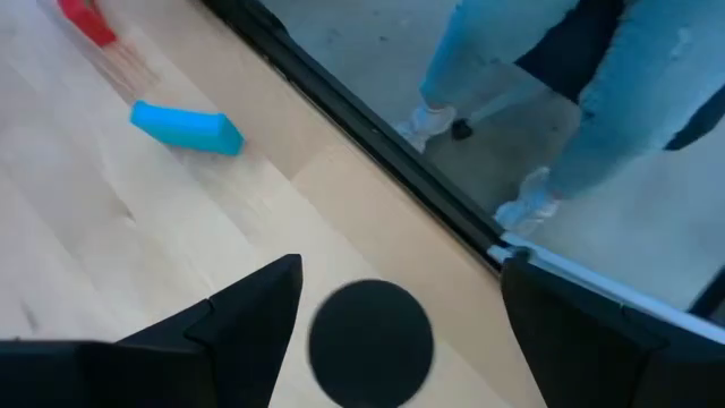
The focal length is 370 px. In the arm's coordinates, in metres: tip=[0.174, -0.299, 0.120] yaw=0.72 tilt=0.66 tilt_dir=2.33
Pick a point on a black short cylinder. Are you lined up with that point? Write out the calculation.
Black short cylinder: at (370, 342)
Going straight down, the gripper lands at: (396, 281)
Gap right in the picture ≈ -0.009 m
Gap up in the picture ≈ -0.021 m
Picture right, in the arm's axes = (cos(yaw), sin(yaw)) = (cos(0.72), sin(0.72)) = (0.752, 0.659)
Picture up, in the arm's axes = (-sin(yaw), cos(yaw)) = (-0.659, 0.752)
Move = gap right × picture right + gap up × picture up = -0.009 × (0.752, 0.659) + (-0.021) × (-0.659, 0.752) = (0.007, -0.022) m
New position = tip + move = (0.174, -0.299) + (0.007, -0.022) = (0.181, -0.321) m
Length of the move = √(0.007² + (-0.022)²) = 0.023 m
Lined up (within 0.02 m)? 0.023 ≥ 0.02, so no
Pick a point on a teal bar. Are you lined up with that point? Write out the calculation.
Teal bar: at (186, 125)
Going straight down, the gripper lands at: (396, 281)
Gap right in the picture ≈ -0.125 m
Gap up in the picture ≈ 0.104 m
Picture right, in the arm's axes = (cos(yaw), sin(yaw)) = (cos(0.72), sin(0.72)) = (0.752, 0.659)
Picture up, in the arm's axes = (-sin(yaw), cos(yaw)) = (-0.659, 0.752)
Move = gap right × picture right + gap up × picture up = -0.125 × (0.752, 0.659) + 0.104 × (-0.659, 0.752) = (-0.163, -0.004) m
New position = tip + move = (0.174, -0.299) + (-0.163, -0.004) = (0.011, -0.303) m
Length of the move = √((-0.163)² + (-0.004)²) = 0.163 m
Lined up (within 0.02 m)? 0.163 ≥ 0.02, so no
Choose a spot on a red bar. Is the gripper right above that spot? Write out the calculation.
Red bar: at (84, 20)
Going straight down, the gripper lands at: (396, 281)
Gap right in the picture ≈ -0.221 m
Gap up in the picture ≈ 0.200 m
Picture right, in the arm's axes = (cos(yaw), sin(yaw)) = (cos(0.72), sin(0.72)) = (0.752, 0.659)
Picture up, in the arm's axes = (-sin(yaw), cos(yaw)) = (-0.659, 0.752)
Move = gap right × picture right + gap up × picture up = -0.221 × (0.752, 0.659) + 0.200 × (-0.659, 0.752) = (-0.298, 0.005) m
New position = tip + move = (0.174, -0.299) + (-0.298, 0.005) = (-0.124, -0.294) m
Length of the move = √((-0.298)² + 0.005²) = 0.298 m
Lined up (within 0.02 m)? 0.298 ≥ 0.02, so no
